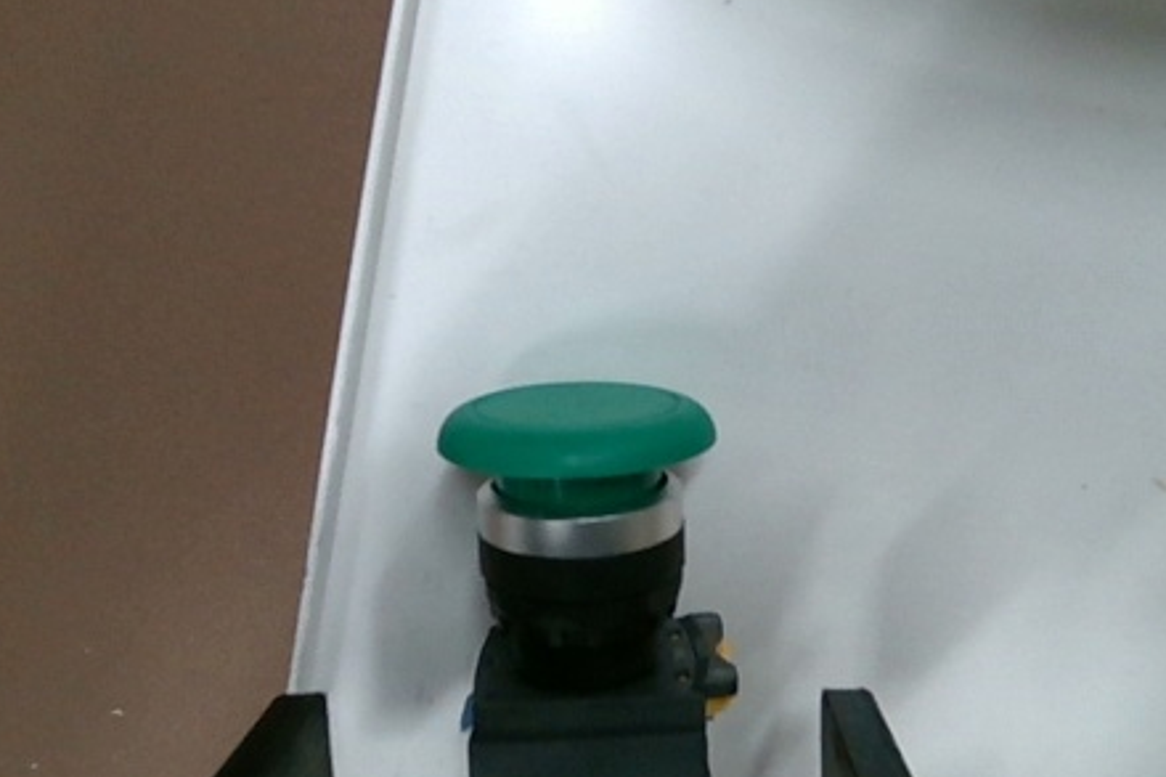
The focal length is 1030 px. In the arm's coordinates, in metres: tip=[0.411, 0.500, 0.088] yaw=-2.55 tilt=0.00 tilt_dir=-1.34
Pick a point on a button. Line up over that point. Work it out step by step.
Button: at (579, 629)
Spot straight below the gripper: (574, 727)
Gap right in the image ~ 0.003 m
Gap up in the image ~ 0.027 m
Image right, in the arm's axes = (cos(yaw), sin(yaw)) = (cos(-2.55), sin(-2.55)) = (-0.830, -0.558)
Image up, in the arm's axes = (-sin(yaw), cos(yaw)) = (0.558, -0.830)
Move = gap right * image right + gap up * image up = 0.003 * (-0.830, -0.558) + 0.027 * (0.558, -0.830) = (0.013, -0.024) m
New position = tip + move = (0.411, 0.500) + (0.013, -0.024) = (0.424, 0.476) m
Distance to move = sqrt(0.013**2 + (-0.024)**2) = 0.027 m
Lined up before the move (within 0.02 m)? 0.027 >= 0.02, so no
